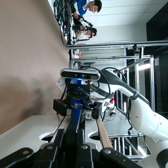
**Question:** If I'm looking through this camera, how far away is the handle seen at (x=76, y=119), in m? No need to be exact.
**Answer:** About 0.18 m

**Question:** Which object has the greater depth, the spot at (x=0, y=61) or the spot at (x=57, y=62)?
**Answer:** The spot at (x=57, y=62)

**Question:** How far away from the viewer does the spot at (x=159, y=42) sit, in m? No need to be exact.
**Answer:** About 1.39 m

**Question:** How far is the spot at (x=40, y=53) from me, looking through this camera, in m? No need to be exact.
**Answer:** About 0.54 m

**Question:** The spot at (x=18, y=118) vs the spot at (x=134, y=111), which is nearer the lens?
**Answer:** The spot at (x=18, y=118)

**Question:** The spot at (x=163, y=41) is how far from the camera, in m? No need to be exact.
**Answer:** About 1.39 m

